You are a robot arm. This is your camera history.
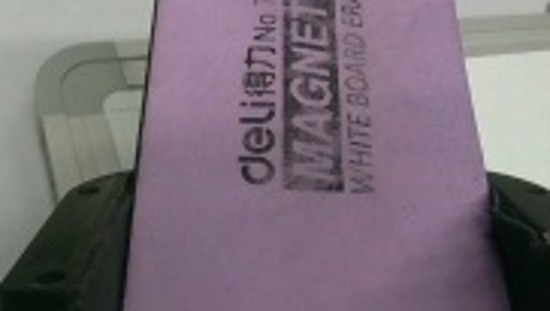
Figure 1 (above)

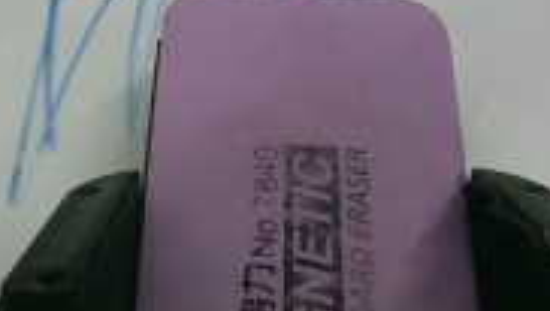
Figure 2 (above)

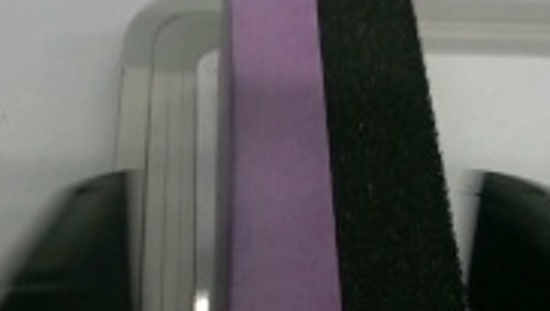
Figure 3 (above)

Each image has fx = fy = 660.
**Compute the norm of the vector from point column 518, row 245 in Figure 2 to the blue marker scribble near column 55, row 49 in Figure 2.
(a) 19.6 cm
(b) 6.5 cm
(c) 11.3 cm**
(c)

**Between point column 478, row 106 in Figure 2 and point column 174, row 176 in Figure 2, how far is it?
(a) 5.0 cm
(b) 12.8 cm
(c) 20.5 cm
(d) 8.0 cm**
(d)

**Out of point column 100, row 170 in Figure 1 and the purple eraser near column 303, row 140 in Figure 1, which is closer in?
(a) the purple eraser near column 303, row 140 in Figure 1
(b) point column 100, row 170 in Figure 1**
(a)

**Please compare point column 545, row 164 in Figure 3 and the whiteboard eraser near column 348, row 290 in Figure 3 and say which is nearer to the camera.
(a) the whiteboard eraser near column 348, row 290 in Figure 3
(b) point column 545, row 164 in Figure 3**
(a)

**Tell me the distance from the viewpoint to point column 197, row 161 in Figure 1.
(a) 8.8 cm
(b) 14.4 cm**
(a)

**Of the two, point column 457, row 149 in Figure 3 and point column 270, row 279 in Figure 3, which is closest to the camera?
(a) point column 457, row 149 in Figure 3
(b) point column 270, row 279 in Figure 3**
(b)

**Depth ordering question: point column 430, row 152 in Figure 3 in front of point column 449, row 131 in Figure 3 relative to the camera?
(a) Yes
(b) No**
(a)

